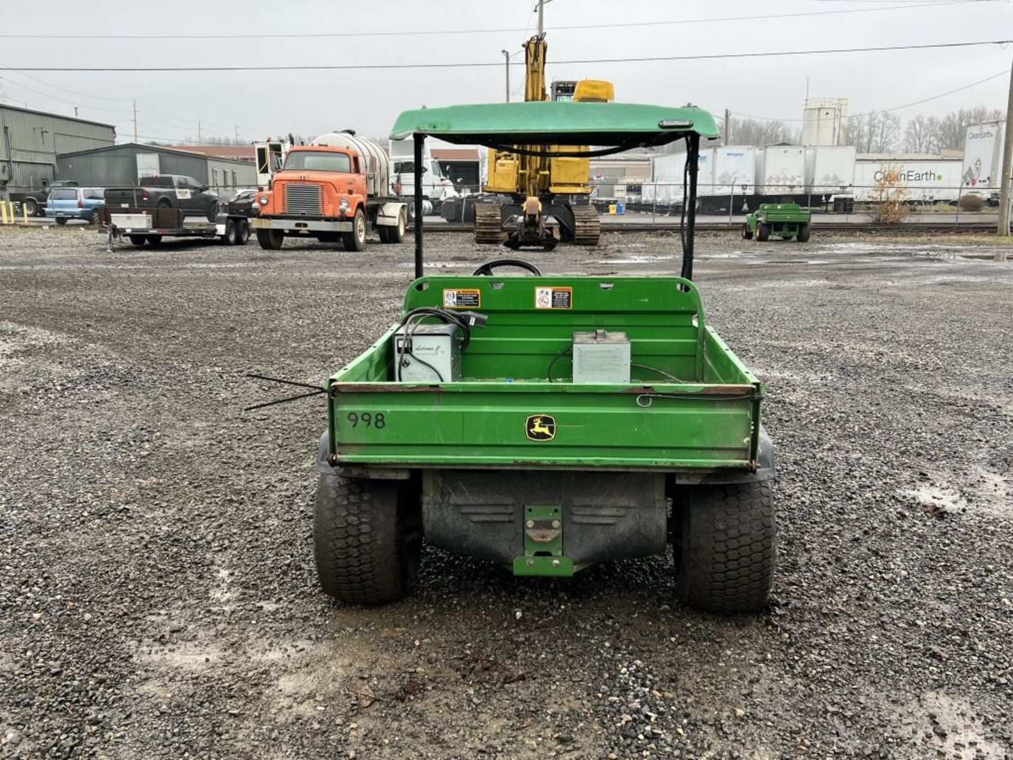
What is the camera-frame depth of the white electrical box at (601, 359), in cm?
464.8
